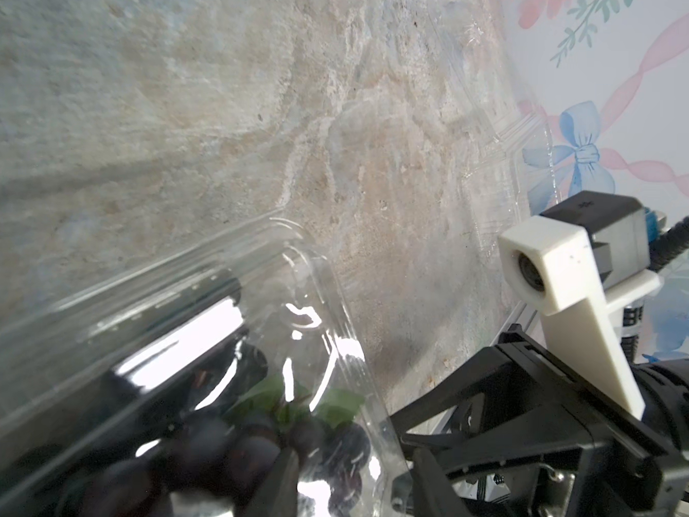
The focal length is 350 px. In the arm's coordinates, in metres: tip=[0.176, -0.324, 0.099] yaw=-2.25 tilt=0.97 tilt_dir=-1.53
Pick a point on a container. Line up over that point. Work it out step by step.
Container: at (5, 423)
Where the gripper would land: (211, 405)
Error right in the image: about -0.066 m
Error up in the image: about 0.007 m (measured in the arm's xy plane; from this camera angle, the point appears below the landing spot)
Image right, in the arm's axes = (cos(yaw), sin(yaw)) = (cos(-2.25), sin(-2.25)) = (-0.628, -0.778)
Image up, in the arm's axes = (-sin(yaw), cos(yaw)) = (0.778, -0.628)
Move = error right * image right + error up * image up = -0.066 * (-0.628, -0.778) + 0.007 * (0.778, -0.628) = (0.047, 0.047) m
Target = tip + move = (0.176, -0.324) + (0.047, 0.047) = (0.223, -0.277) m
Distance to move = sqrt(0.047^2 + 0.047^2) = 0.066 m
Lined up to begin with (within 0.02 m)? 0.066 >= 0.02, so no
